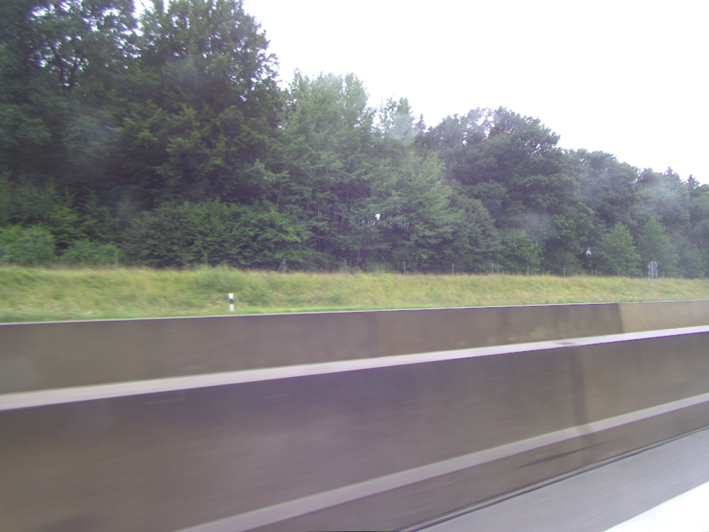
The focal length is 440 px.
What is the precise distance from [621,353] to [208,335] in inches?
161

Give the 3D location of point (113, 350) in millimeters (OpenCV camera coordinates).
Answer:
(-2424, 823, 4423)

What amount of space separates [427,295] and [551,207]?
4190cm

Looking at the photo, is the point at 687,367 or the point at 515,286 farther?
the point at 515,286

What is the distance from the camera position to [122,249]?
112 feet

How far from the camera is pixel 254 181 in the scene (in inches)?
1582

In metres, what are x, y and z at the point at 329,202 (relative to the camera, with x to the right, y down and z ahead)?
(-2.51, -6.05, 43.35)

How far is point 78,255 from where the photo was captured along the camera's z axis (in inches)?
1301

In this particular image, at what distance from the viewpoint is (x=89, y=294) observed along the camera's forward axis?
73.0 ft

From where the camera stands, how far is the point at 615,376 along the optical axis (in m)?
3.78

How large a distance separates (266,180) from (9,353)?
129ft

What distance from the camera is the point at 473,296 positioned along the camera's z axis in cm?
3324

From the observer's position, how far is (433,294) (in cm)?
3164

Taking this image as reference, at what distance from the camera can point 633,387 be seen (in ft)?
12.8

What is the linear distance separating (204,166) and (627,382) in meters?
37.0

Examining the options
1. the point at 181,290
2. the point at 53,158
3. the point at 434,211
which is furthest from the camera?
the point at 434,211

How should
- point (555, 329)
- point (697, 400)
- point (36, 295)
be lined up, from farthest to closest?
point (36, 295)
point (555, 329)
point (697, 400)

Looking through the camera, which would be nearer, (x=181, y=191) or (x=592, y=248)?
(x=181, y=191)

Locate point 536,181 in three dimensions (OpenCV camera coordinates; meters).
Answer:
(25.24, -11.23, 60.23)

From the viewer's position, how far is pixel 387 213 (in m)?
46.4

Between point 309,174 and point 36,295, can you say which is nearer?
point 36,295

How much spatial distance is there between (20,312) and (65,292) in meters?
5.56

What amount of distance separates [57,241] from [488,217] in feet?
148
